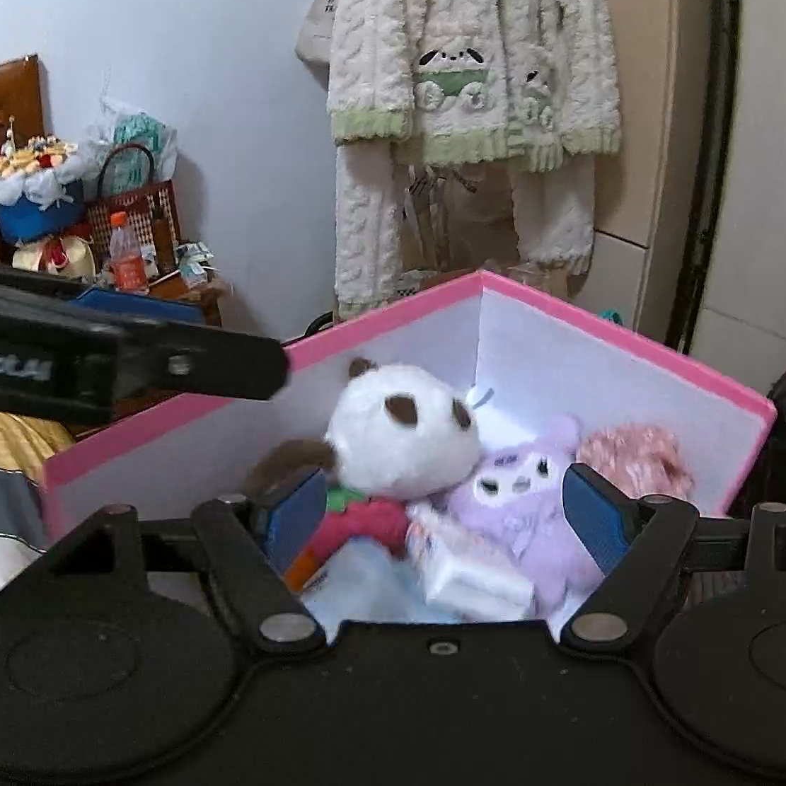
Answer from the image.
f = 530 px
With x increasing rightward in the image, would sorting the list [the white plush @ (405, 433), the purple plush @ (525, 493)] by descending x leave it unchanged?
[a] no
[b] yes
a
Which side edge of the image does the white plush @ (405, 433) fail to be nearer to than the purple plush @ (525, 493), right or left?
[a] left
[b] right
b
Pulling the pink box @ (168, 426) toward the side edge of the photo it's closest to: left or right?
[a] right
[b] left
b
